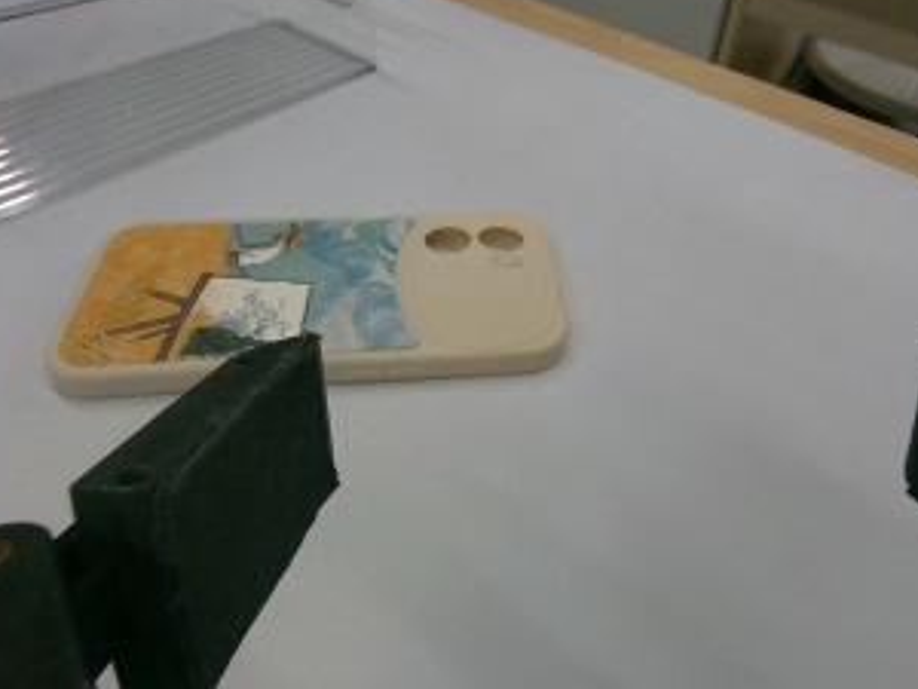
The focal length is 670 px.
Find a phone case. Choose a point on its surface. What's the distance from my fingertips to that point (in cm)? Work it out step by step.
Where the fingertips would meet: at (611, 359), depth ≈ 11.2 cm
Phone case: at (423, 292), depth ≈ 24.0 cm
Forward = object depth − fingertip depth = 24.0 − 11.2 = 12.8 cm
Right of the fingertips ≈ -5.7 cm
Down from the fingertips ≈ -1.7 cm
Total distance = √(forward² + right² + down²) = √(12.8² + (-5.7)² + (-1.7)²) = 14.1 cm
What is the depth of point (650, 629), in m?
0.175
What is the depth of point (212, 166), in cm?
30.6
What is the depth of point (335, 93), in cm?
36.4
